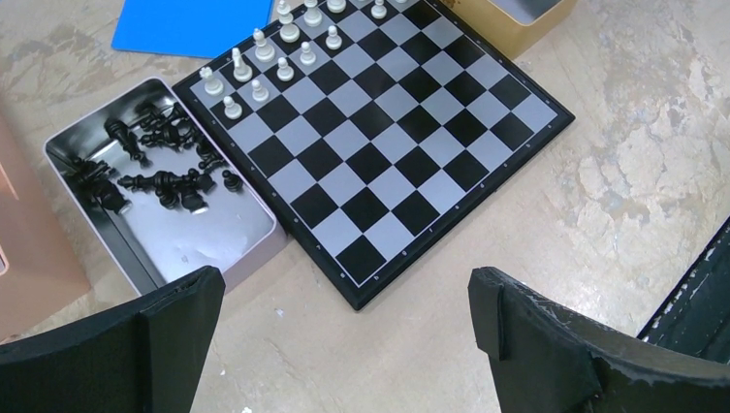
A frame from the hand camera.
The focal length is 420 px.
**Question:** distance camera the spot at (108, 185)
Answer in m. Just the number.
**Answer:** 0.380

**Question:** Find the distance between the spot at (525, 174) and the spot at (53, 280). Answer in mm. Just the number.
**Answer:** 408

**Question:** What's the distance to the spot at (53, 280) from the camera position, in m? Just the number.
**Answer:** 0.316

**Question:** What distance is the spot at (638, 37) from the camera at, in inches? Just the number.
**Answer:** 17.9

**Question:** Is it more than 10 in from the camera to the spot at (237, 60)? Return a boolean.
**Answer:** True

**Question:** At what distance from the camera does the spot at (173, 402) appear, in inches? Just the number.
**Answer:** 4.4

